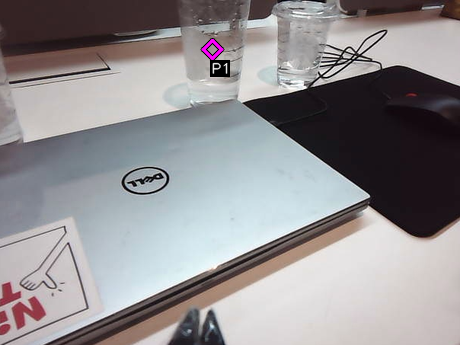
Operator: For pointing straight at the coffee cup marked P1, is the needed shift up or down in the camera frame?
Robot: Up
